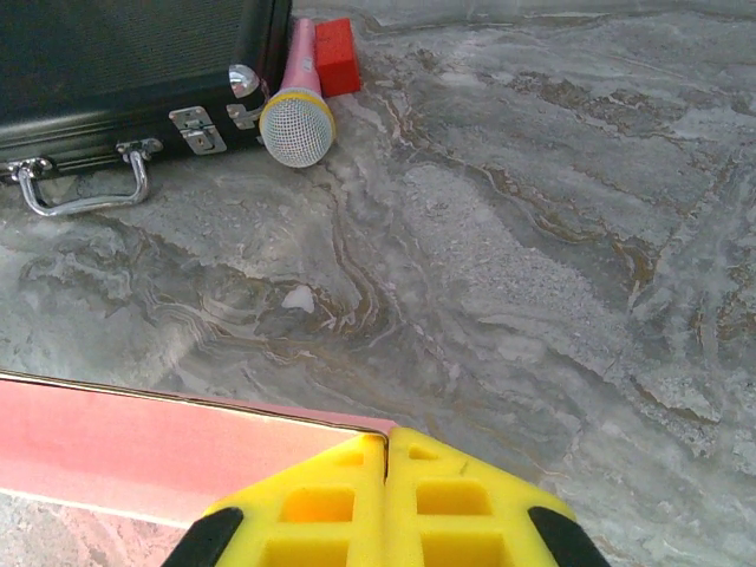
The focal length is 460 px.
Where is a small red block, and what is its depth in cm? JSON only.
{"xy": [337, 64], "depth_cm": 35.6}
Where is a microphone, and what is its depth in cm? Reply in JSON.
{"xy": [298, 124], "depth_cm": 30.6}
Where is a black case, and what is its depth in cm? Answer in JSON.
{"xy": [111, 82], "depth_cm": 32.7}
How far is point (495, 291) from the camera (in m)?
0.266
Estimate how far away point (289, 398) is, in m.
0.256
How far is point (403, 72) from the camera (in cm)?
38.1
